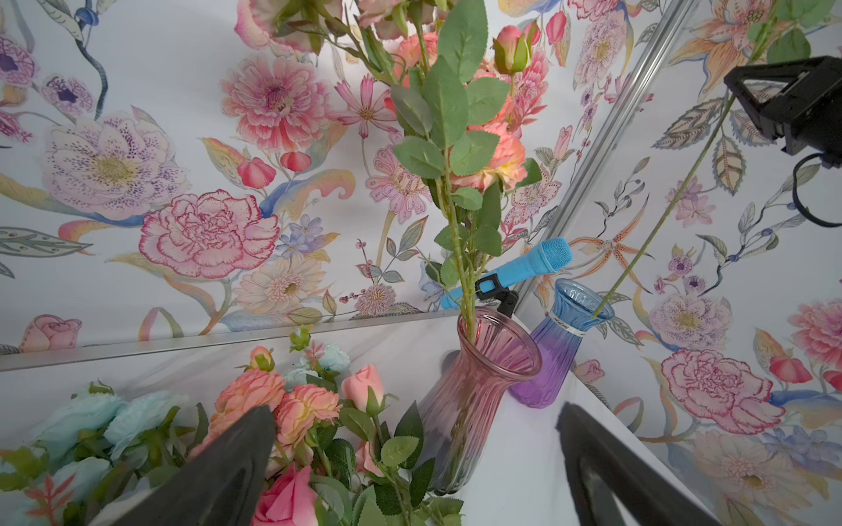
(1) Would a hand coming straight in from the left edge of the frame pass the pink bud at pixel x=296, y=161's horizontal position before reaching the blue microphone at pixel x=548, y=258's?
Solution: Yes
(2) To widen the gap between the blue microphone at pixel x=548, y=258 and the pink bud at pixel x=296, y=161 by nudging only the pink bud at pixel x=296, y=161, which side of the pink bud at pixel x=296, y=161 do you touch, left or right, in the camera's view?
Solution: Right
